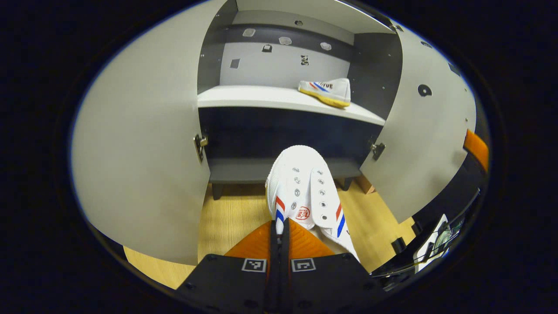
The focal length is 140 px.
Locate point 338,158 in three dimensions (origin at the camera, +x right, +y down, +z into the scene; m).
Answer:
(0.207, -0.003, 0.457)

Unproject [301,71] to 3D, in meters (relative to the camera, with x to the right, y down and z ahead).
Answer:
(0.084, -0.378, 0.428)

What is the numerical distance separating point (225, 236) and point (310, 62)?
2.361 ft

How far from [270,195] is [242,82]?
475 millimetres

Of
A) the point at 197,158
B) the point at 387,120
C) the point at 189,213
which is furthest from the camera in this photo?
the point at 387,120

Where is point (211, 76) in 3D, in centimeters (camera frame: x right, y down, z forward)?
(-21.2, -29.2, 32.6)

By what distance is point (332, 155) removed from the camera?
464 mm

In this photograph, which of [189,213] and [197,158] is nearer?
[189,213]

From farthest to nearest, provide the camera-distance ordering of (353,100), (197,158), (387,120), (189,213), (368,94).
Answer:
(353,100)
(368,94)
(387,120)
(197,158)
(189,213)

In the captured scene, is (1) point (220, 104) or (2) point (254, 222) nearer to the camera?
(1) point (220, 104)

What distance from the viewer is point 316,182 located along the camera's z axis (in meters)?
0.16

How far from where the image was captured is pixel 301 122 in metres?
0.57

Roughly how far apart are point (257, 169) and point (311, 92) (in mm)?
270

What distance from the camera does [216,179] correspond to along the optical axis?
320mm

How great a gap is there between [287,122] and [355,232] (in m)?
0.54

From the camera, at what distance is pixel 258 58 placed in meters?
0.37

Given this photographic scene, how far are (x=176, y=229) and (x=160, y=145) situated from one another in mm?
144

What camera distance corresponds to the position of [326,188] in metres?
0.16

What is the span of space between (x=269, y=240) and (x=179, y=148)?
0.656ft

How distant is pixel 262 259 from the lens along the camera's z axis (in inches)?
2.51

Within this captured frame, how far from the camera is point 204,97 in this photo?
23.1cm

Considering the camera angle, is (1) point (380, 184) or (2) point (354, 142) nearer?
(1) point (380, 184)

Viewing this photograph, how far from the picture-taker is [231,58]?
0.35 m
